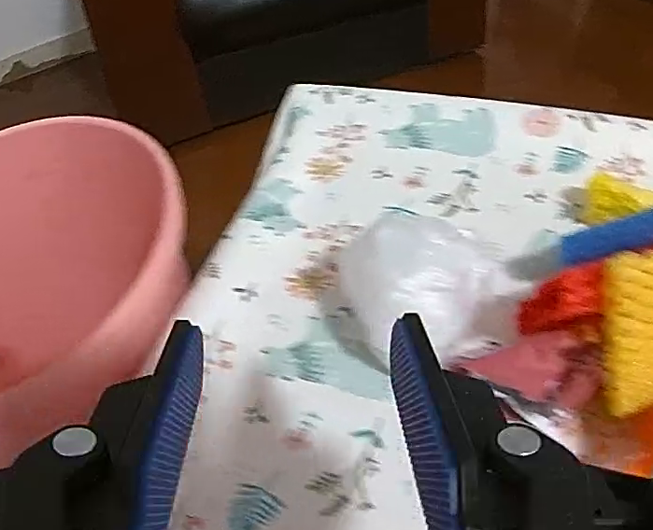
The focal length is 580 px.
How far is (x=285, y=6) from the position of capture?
105.8 centimetres

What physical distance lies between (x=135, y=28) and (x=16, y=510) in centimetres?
110.1

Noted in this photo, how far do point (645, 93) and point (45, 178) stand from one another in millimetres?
1324

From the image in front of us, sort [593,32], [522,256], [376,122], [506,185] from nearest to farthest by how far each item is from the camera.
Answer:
[522,256], [506,185], [376,122], [593,32]

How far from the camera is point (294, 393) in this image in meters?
0.242

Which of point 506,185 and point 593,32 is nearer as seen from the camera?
point 506,185

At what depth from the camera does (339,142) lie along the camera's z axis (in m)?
0.348

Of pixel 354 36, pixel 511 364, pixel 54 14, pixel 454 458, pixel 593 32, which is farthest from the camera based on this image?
pixel 54 14

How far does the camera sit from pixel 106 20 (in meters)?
0.966

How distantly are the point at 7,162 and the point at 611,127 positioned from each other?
1.312 feet

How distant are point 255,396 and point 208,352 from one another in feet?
0.103

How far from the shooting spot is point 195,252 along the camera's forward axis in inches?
39.63

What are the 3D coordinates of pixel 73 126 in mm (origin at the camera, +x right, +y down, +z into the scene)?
(-164, -87, 339)

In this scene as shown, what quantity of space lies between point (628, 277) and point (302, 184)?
0.196 meters

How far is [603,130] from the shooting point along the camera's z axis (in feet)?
1.048

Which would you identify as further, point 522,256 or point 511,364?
point 522,256

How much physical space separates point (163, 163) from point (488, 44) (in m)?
1.344

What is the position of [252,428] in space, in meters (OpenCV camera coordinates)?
(-0.030, 0.068, 0.231)

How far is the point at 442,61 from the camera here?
135.6cm

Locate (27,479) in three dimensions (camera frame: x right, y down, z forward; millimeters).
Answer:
(-41, 32, 70)

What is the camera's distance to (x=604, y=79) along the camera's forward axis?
49.24 inches

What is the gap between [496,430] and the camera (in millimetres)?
87

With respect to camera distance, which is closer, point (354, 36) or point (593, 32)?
point (354, 36)
